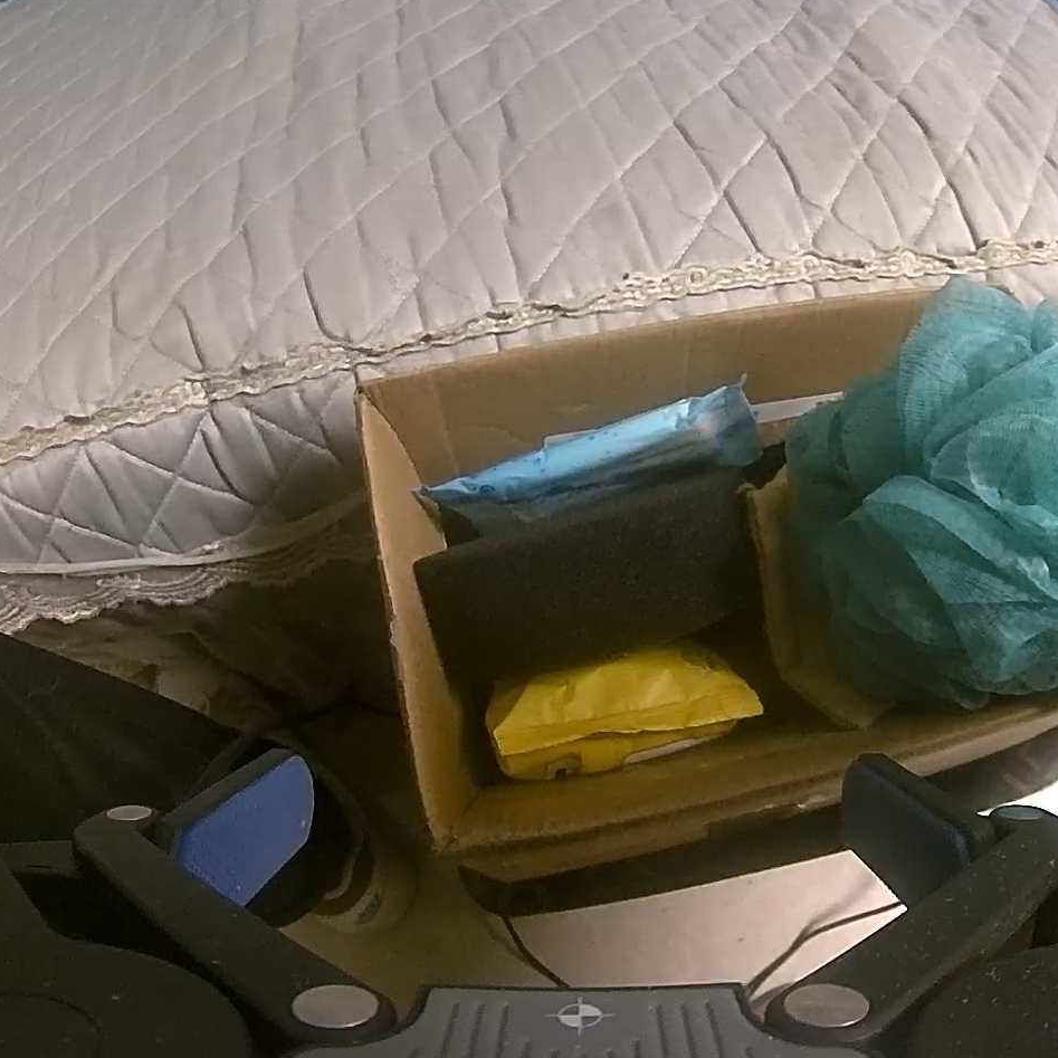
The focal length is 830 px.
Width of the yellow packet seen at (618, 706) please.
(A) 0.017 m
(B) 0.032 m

(B)

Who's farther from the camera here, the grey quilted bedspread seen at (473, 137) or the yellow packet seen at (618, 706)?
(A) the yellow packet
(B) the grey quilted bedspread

(B)

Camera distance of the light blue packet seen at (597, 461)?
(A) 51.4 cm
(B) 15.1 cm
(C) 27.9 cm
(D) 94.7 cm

(C)

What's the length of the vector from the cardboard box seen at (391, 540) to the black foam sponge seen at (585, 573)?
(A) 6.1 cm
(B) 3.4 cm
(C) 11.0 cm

(A)

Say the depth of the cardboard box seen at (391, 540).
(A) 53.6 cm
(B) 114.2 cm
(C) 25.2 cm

(C)

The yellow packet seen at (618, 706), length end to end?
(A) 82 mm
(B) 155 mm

(A)

